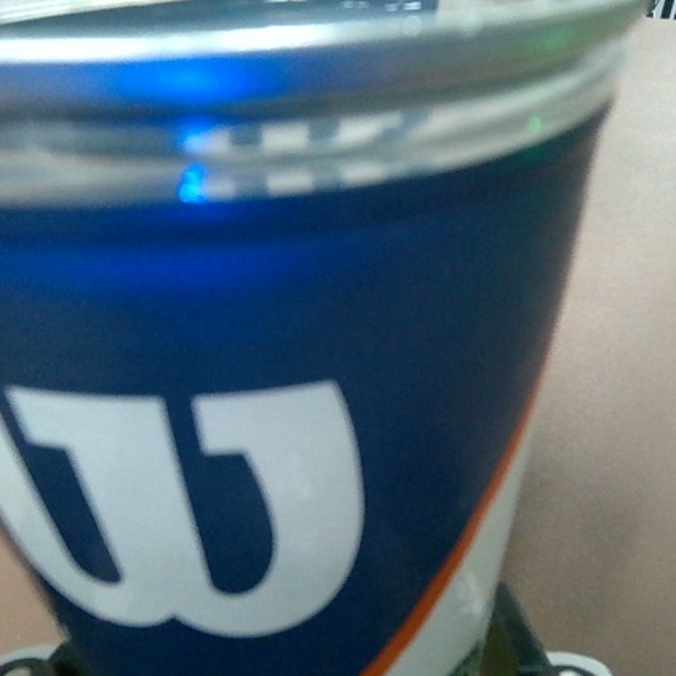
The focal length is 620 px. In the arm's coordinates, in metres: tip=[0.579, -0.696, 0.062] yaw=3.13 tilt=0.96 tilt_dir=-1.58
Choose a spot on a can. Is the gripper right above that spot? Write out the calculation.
Can: at (222, 385)
Going straight down, the gripper lands at: (314, 624)
Error right in the picture ≈ -0.005 m
Error up in the picture ≈ -0.021 m (measured in the arm's xy plane; from this camera angle, the point appears above the landing spot)
Picture right, in the arm's axes = (cos(yaw), sin(yaw)) = (cos(3.13), sin(3.13)) = (-1.000, 0.012)
Picture up, in the arm's axes = (-sin(yaw), cos(yaw)) = (-0.012, -1.000)
Move = error right × picture right + error up × picture up = -0.005 × (-1.000, 0.012) + (-0.021) × (-0.012, -1.000) = (0.005, 0.021) m
Goal = tip + move = (0.579, -0.696) + (0.005, 0.021) = (0.584, -0.675) m
Distance to move = √(0.005² + 0.021²) = 0.022 m
Lined up (within 0.02 m)? 0.022 ≥ 0.02, so no
